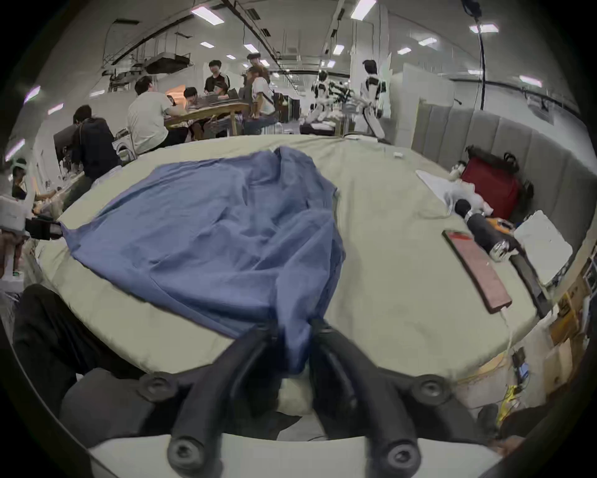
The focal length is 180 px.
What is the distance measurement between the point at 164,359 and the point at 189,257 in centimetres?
12.3

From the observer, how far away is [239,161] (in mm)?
428

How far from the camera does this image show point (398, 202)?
31.4 centimetres

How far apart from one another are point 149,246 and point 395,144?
10.929 feet

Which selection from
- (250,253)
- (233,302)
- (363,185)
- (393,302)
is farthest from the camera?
(363,185)

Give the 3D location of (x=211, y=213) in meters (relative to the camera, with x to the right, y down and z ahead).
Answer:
(-0.137, -0.041, 0.258)

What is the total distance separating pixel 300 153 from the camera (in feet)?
1.283

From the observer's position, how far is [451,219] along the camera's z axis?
0.280 m

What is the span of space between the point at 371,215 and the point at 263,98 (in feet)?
7.795

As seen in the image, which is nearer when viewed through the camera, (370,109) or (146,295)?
(146,295)

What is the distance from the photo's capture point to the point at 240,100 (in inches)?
56.26

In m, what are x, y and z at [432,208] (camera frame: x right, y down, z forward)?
(0.288, -0.067, 0.308)

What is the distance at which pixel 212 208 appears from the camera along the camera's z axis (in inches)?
10.62

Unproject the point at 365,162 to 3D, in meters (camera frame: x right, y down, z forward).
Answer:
(0.214, -0.244, 0.508)

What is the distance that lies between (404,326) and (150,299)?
0.266 meters

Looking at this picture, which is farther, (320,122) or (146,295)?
(320,122)

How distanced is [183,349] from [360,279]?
19.4 centimetres

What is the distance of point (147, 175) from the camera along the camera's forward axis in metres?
0.445

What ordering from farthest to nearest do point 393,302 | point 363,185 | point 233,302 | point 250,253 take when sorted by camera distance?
1. point 363,185
2. point 250,253
3. point 393,302
4. point 233,302

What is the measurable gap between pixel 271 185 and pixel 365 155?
18.08 inches

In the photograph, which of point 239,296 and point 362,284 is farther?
point 362,284

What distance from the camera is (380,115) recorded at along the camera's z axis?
76.74 inches

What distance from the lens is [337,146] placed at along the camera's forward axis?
69.6 centimetres
